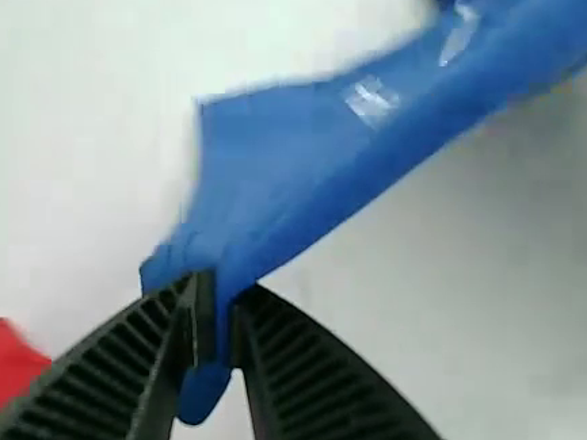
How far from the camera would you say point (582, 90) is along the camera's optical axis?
29.8cm

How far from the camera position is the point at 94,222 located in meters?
0.414

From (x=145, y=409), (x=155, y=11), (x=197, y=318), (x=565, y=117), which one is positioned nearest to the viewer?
(x=145, y=409)

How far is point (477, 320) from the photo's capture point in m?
0.307

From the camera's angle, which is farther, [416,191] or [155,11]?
[155,11]

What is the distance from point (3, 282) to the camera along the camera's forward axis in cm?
44.4

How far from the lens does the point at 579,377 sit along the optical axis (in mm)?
287

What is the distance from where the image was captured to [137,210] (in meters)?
0.400

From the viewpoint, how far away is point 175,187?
389 millimetres

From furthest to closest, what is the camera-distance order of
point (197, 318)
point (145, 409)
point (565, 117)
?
point (565, 117) > point (197, 318) > point (145, 409)

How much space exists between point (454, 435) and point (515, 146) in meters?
0.143

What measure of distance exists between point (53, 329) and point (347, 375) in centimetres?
36.9

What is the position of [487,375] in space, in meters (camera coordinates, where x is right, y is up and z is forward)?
(0.092, -0.074, 0.302)

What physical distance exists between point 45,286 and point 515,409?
311mm

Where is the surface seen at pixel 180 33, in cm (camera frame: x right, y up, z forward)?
(-7.5, 12.4, 40.0)

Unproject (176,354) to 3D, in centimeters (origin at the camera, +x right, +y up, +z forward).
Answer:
(-2.2, -2.5, 11.3)

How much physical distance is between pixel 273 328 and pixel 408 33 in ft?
0.859

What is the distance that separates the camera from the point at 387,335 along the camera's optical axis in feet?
1.064

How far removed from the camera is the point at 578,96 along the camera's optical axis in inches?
11.76

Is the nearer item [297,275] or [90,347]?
[90,347]

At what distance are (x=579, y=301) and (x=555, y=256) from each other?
0.022 m

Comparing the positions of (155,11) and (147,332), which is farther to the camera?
(155,11)
